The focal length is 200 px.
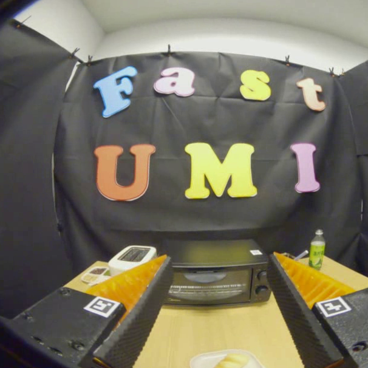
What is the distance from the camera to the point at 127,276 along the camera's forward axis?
11.2 cm

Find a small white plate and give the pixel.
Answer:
(202, 365)

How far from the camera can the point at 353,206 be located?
803 mm

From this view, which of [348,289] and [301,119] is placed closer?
[348,289]

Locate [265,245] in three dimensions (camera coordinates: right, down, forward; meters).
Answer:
(0.393, 0.361, 0.874)

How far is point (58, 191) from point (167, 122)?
726mm

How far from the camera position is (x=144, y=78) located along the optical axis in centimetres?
96.2

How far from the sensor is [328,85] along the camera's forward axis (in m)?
0.881

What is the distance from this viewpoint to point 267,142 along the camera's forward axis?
0.917 metres

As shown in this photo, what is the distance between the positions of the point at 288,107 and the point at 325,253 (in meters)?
0.997

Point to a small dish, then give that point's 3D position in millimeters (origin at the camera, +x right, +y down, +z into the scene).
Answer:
[96,276], at (-379, 419, 649)

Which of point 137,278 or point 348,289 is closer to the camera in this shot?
point 348,289

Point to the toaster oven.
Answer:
(217,272)

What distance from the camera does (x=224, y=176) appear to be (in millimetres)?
917

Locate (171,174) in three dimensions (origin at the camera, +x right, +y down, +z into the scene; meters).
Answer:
(-0.060, -0.053, 0.922)

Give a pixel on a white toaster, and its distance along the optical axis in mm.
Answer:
(133,257), 619 mm

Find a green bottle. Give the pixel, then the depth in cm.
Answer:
[317,248], 58.2 cm

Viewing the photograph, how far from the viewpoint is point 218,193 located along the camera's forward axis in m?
0.911

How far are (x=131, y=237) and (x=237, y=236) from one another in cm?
50.8

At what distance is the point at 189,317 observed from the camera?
435 millimetres

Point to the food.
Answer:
[228, 366]

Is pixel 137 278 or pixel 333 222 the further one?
pixel 333 222

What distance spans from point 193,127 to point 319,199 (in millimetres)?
808
